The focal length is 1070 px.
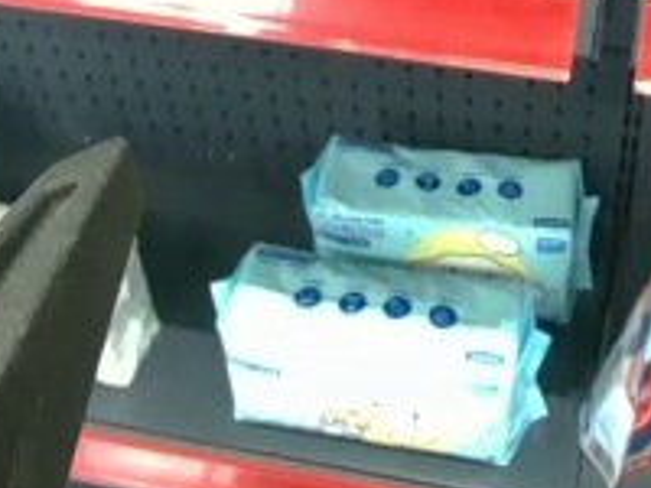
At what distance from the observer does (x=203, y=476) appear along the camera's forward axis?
0.763 m

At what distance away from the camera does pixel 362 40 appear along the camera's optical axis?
1.470 feet

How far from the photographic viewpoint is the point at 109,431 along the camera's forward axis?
0.779 meters

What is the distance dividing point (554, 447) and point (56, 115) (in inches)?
19.34

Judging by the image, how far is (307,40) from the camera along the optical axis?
456 millimetres

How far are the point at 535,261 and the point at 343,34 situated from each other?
13.84 inches

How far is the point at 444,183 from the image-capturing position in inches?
30.90

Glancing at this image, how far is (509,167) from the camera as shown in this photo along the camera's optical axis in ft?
2.602

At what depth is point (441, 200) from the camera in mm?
771

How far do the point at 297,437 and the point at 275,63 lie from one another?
280 mm

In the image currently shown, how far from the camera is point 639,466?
71.2 centimetres

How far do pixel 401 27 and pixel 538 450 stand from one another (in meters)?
0.391

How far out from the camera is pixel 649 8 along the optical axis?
1.344 feet

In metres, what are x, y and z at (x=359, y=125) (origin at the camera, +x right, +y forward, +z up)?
(0.028, 0.832, 0.092)

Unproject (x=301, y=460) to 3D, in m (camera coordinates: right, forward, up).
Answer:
(-0.015, 0.740, -0.147)

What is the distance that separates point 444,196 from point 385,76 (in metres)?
0.103

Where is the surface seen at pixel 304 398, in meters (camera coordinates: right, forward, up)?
(-0.012, 0.732, -0.104)

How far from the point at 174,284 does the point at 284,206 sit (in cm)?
11.0
